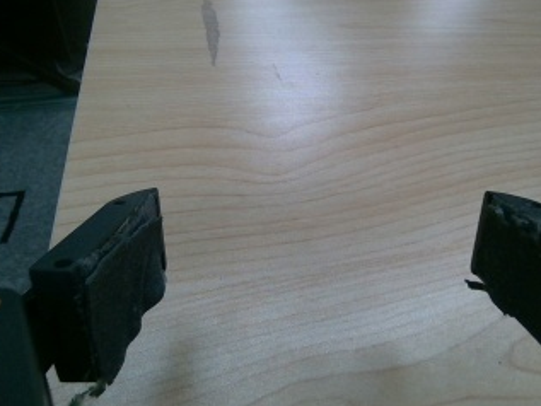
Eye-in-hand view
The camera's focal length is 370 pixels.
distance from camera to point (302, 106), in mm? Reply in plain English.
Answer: Point (302, 106) appears at a camera distance of 194 millimetres.
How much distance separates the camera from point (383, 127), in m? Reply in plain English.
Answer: Looking through the camera, point (383, 127) is about 0.186 metres away.
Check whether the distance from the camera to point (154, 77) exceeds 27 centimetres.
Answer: no
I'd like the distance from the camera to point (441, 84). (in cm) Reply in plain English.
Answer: The camera is separated from point (441, 84) by 21.4 centimetres.
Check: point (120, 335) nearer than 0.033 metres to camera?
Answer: no
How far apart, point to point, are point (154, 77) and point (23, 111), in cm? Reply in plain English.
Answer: The vector from point (154, 77) to point (23, 111) has a length of 138.5 centimetres.
